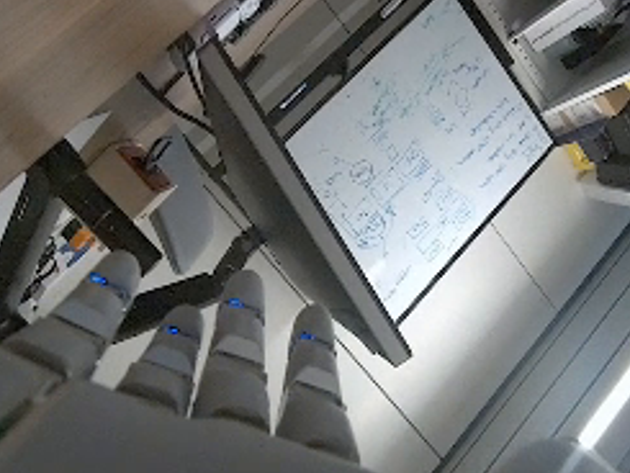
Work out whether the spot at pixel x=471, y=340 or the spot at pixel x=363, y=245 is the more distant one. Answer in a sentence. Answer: When the spot at pixel x=471, y=340 and the spot at pixel x=363, y=245 are compared by camera distance, the farther is the spot at pixel x=471, y=340.
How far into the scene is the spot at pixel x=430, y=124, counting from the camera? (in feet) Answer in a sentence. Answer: The distance between the lens and the spot at pixel x=430, y=124 is 7.1 feet.
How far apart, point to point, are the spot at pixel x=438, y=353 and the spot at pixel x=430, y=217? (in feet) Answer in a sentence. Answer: The spot at pixel x=438, y=353 and the spot at pixel x=430, y=217 are 2.0 feet apart.
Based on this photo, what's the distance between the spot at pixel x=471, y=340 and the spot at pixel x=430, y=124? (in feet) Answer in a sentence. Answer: The spot at pixel x=471, y=340 and the spot at pixel x=430, y=124 sit about 3.0 feet from each other.
